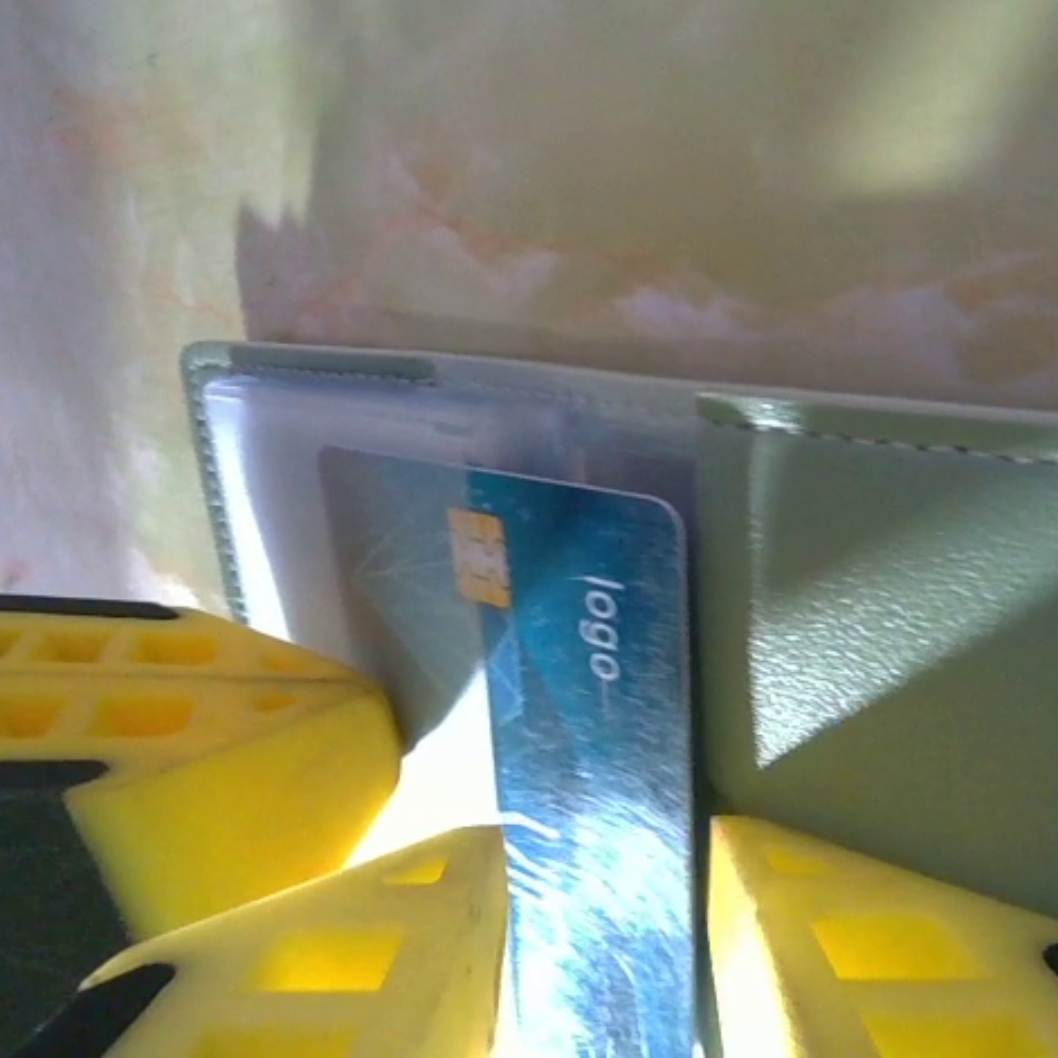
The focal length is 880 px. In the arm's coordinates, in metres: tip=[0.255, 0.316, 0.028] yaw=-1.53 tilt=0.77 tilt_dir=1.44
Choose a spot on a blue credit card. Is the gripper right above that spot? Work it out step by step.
Blue credit card: at (542, 585)
Where the gripper would land: (631, 844)
Gap right in the picture ≈ -0.011 m
Gap up in the picture ≈ 0.028 m
Picture right, in the arm's axes = (cos(yaw), sin(yaw)) = (cos(-1.53), sin(-1.53)) = (0.041, -0.999)
Picture up, in the arm's axes = (-sin(yaw), cos(yaw)) = (0.999, 0.041)
Move = gap right × picture right + gap up × picture up = -0.011 × (0.041, -0.999) + 0.028 × (0.999, 0.041) = (0.028, 0.012) m
New position = tip + move = (0.255, 0.316) + (0.028, 0.012) = (0.283, 0.328) m
Length of the move = √(0.028² + 0.012²) = 0.030 m
Lined up (within 0.02 m)? 0.030 ≥ 0.02, so no
